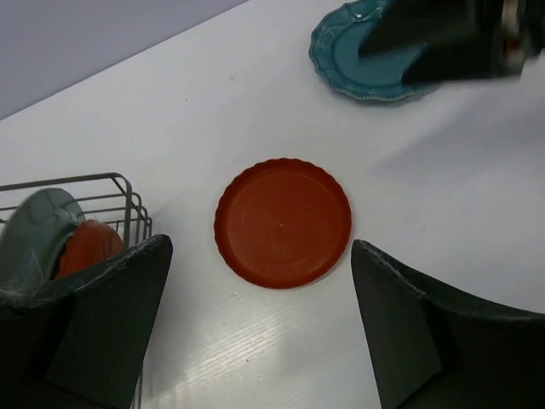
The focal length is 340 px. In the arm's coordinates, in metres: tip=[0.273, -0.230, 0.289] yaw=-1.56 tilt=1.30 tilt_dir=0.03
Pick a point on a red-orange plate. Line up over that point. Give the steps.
Red-orange plate: pixel (283, 226)
Where the gripper would land: (288, 314)
Offset right in the image ≈ -0.005 m
Offset up in the image ≈ 0.109 m
Image right, in the arm's axes = (cos(yaw), sin(yaw)) = (cos(-1.56), sin(-1.56)) = (0.011, -1.000)
Image up, in the arm's axes = (-sin(yaw), cos(yaw)) = (1.000, 0.011)
Move = offset right × image right + offset up × image up = -0.005 × (0.011, -1.000) + 0.109 × (1.000, 0.011) = (0.109, 0.006) m
Target = tip + move = (0.273, -0.230) + (0.109, 0.006) = (0.382, -0.224) m
Distance to move = √(0.109² + 0.006²) = 0.109 m
Lined up before moving (within 0.02 m)? 0.109 ≥ 0.02, so no
